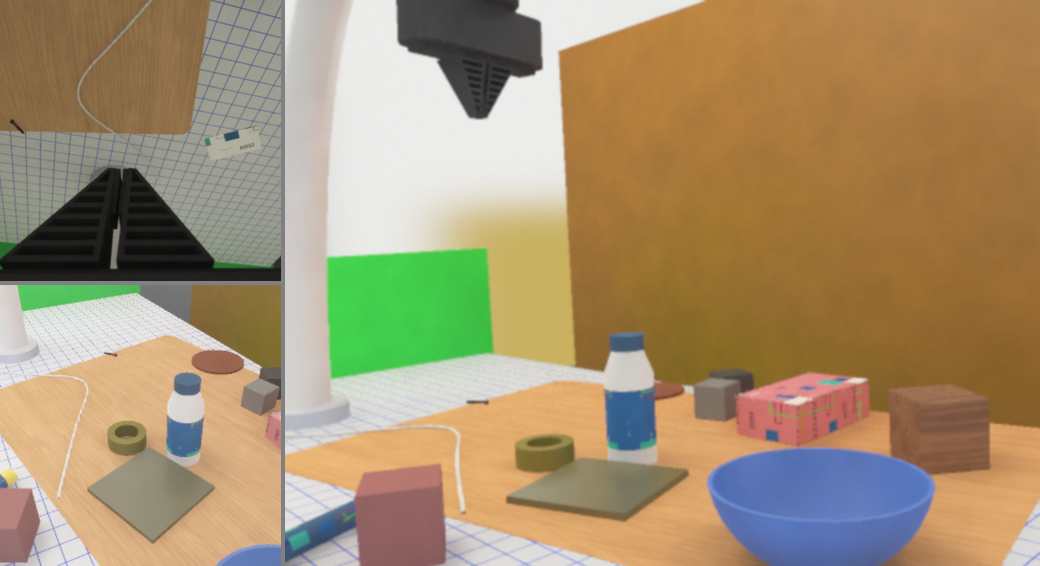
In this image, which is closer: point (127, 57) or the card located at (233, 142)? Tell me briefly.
Point (127, 57) is in front.
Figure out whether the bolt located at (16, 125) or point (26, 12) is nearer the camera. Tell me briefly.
Looks like point (26, 12).
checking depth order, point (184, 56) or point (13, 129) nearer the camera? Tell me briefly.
point (184, 56)
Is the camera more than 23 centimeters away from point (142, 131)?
Yes
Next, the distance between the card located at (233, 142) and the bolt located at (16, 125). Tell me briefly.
Estimated: 33.7 centimeters.
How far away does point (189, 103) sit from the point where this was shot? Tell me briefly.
About 47.3 centimeters.
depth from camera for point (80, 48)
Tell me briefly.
Roughly 41.9 centimeters from the viewpoint.
